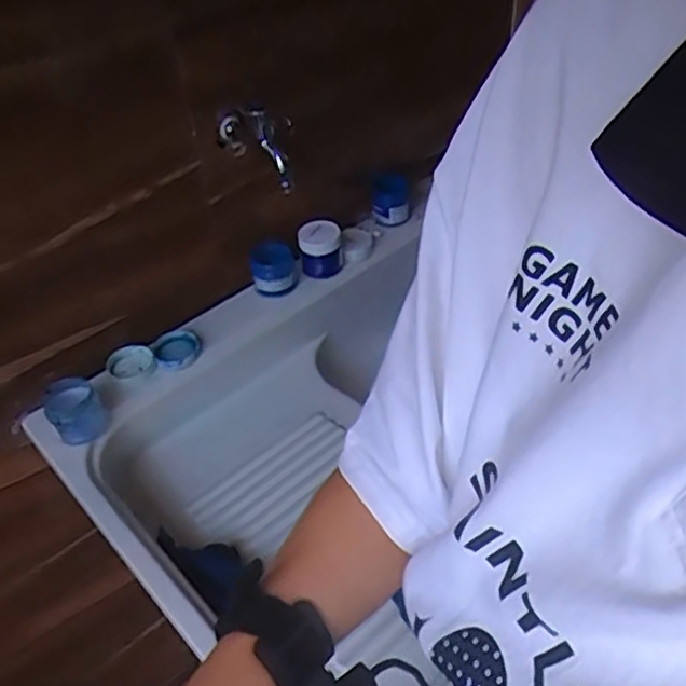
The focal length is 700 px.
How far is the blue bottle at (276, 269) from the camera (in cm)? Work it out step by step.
Edges: (273, 240), (273, 296)
Actual size ≈ 7.5 cm
Size in the image = 296 − 240 = 56 px
Distance from the camera = focal length × actual size ÷ size in the image = 700 × 7.5 ÷ 56 = 93.8 cm
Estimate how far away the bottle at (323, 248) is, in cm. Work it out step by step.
Edges: (320, 219), (320, 279)
Actual size ≈ 8.7 cm
Size in the image = 279 − 219 = 60 px
Distance from the camera = focal length × actual size ÷ size in the image = 700 × 8.7 ÷ 60 = 101.5 cm
